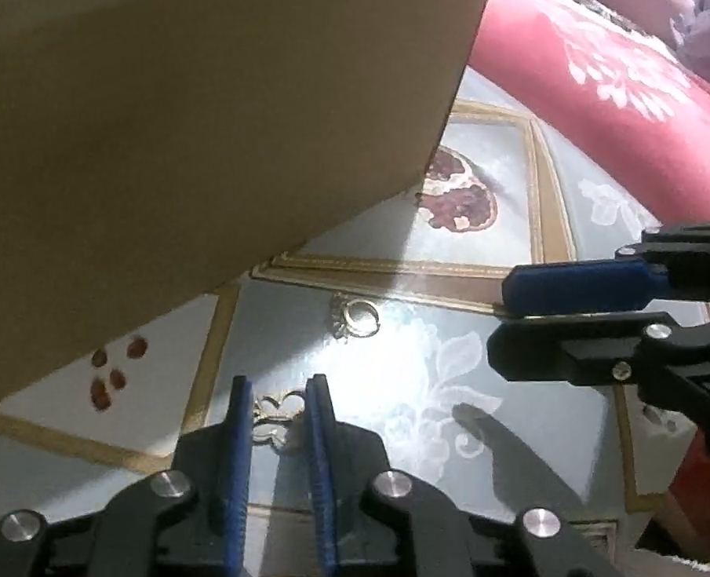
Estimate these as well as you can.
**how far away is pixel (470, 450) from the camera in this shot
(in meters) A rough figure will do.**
0.14 m

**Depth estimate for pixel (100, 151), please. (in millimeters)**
83 mm

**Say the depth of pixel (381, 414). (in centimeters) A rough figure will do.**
14 cm

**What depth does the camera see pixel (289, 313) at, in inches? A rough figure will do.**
6 in

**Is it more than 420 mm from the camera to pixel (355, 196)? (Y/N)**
N

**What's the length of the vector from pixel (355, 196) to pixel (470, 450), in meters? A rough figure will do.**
0.10 m

